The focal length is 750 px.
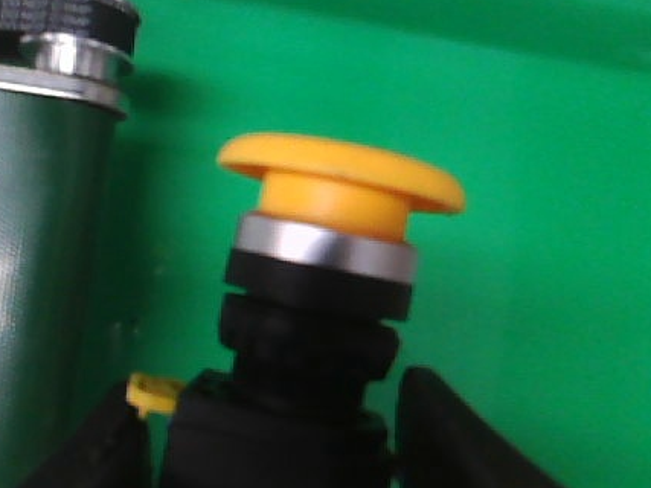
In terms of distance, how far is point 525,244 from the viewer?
27.0 centimetres

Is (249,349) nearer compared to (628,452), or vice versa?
(249,349)

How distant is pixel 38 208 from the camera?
0.541 ft

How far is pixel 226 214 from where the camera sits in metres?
0.242

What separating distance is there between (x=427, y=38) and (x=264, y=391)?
0.192 meters

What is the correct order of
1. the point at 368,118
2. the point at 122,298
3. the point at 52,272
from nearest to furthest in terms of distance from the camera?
the point at 52,272
the point at 122,298
the point at 368,118

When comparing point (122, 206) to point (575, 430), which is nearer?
point (122, 206)

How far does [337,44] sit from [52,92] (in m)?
0.118

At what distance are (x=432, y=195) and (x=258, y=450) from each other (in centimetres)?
4.3

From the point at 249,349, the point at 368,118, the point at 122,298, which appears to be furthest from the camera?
the point at 368,118

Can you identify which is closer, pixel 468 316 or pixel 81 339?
pixel 81 339

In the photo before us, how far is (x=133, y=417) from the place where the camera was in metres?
0.104

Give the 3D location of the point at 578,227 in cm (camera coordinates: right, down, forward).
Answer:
(8.9, -0.6, 27.6)

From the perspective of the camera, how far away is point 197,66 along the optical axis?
0.244m

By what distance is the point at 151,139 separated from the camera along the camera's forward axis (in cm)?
23.7

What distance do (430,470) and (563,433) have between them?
0.639 feet

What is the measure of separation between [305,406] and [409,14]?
185 mm

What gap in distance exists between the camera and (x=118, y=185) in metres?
0.233

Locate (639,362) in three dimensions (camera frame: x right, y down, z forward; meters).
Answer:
(0.109, 0.041, 0.276)

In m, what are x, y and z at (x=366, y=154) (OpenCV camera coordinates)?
(0.006, -0.013, 0.106)

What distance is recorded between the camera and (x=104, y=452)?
92 millimetres

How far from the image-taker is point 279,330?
10.4 centimetres

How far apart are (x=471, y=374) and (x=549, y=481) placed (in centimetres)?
17.1
